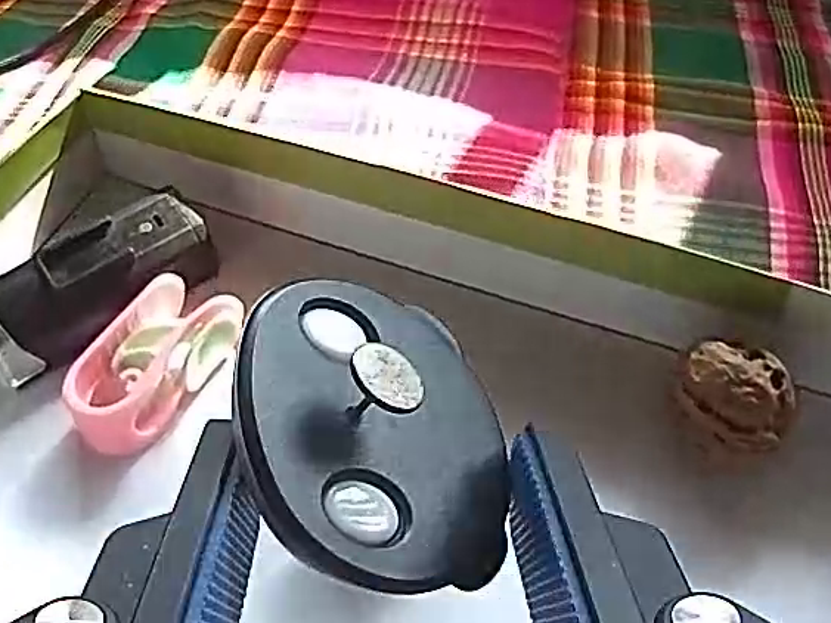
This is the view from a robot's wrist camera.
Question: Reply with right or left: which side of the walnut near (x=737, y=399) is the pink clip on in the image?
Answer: Left.

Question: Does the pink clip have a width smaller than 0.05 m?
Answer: Yes.

